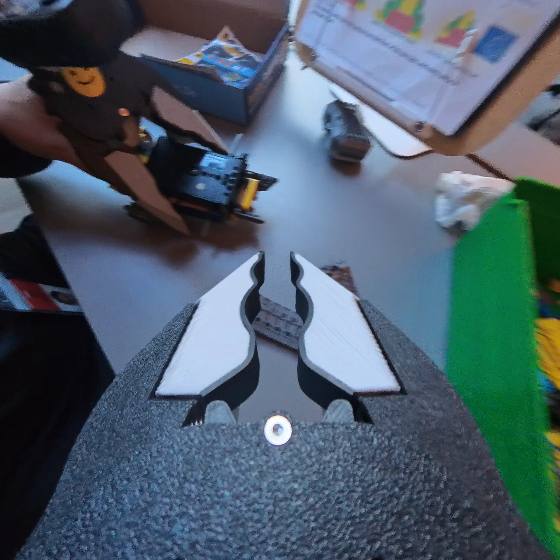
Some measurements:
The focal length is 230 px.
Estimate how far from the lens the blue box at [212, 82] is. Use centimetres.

It's roughly 33.9 cm from the lens.

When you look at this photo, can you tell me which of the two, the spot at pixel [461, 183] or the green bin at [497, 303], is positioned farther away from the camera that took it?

That would be the spot at pixel [461, 183].

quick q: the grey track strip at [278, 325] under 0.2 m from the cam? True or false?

false

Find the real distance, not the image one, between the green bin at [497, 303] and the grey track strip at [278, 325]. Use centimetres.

Estimated: 19.7 cm.

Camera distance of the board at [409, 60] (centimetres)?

Its depth is about 29.5 cm.

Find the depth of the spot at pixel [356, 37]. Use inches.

It's roughly 12.6 in from the lens.

